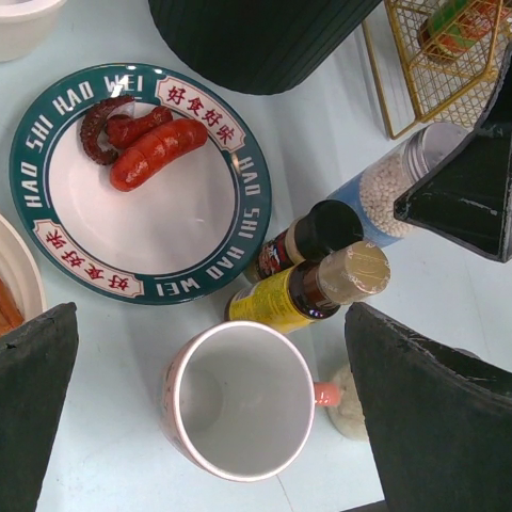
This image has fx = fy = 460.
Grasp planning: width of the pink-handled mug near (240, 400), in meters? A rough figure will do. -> 0.08 m
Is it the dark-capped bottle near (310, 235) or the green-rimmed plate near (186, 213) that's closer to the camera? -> the dark-capped bottle
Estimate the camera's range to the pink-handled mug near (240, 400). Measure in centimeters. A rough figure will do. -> 31 cm
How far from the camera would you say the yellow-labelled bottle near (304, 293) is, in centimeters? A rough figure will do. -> 26 cm
